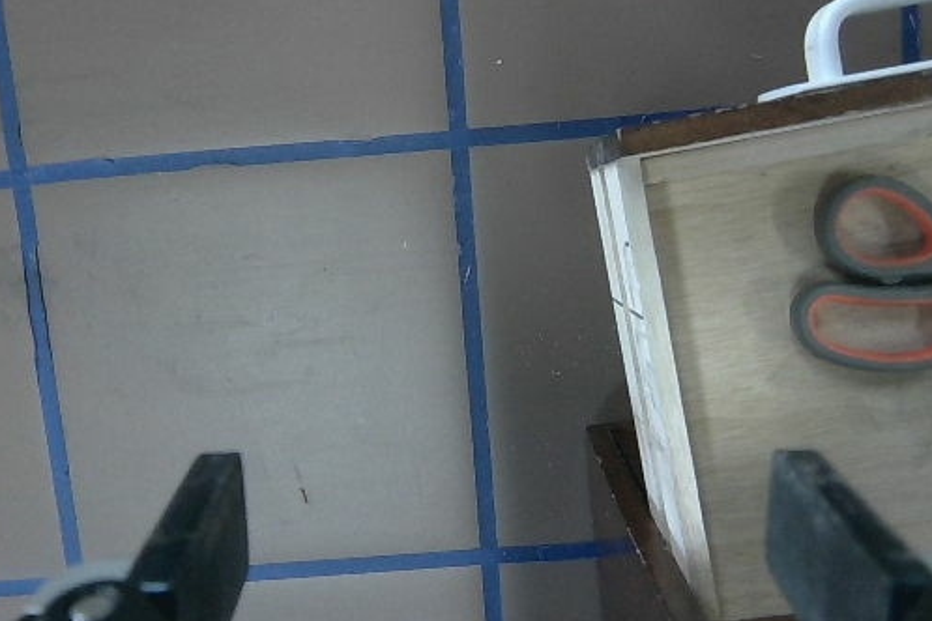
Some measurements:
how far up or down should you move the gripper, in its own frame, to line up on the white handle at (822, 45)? Up 0.077 m
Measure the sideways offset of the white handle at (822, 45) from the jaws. Right 0.120 m
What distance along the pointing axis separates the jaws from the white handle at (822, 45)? ~0.176 m
